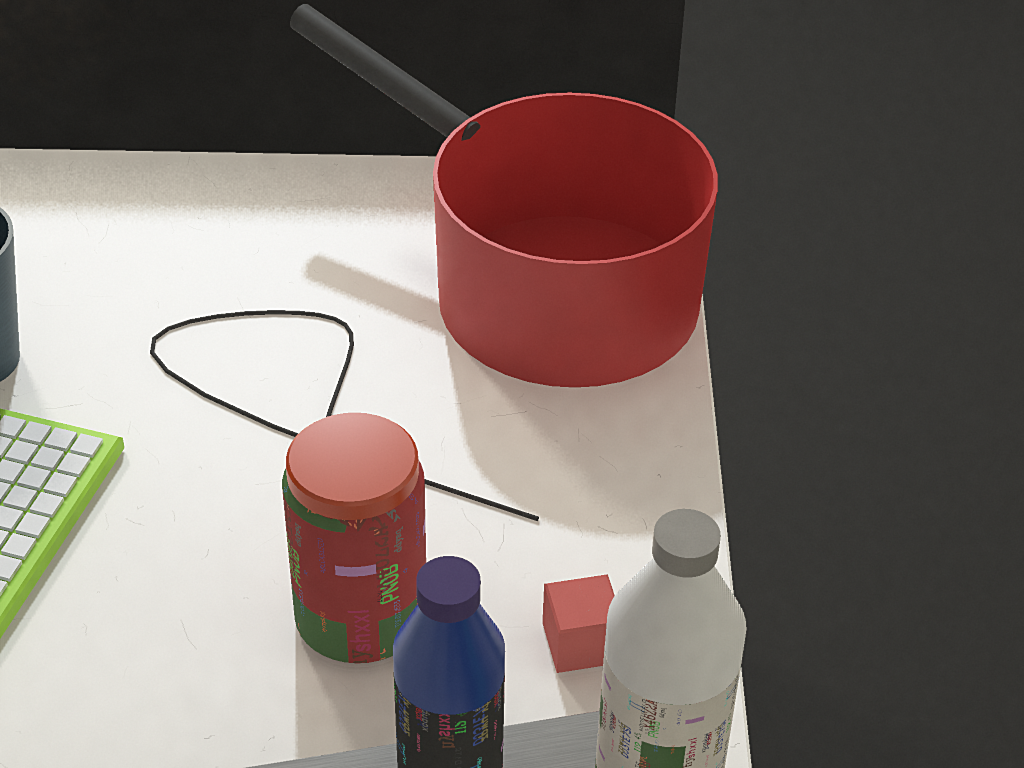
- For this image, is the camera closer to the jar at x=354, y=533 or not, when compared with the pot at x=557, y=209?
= Yes
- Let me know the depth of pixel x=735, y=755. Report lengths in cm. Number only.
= 110.2
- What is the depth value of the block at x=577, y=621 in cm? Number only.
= 112.2
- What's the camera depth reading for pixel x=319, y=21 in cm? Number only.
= 141.2
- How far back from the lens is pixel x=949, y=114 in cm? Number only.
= 302.5
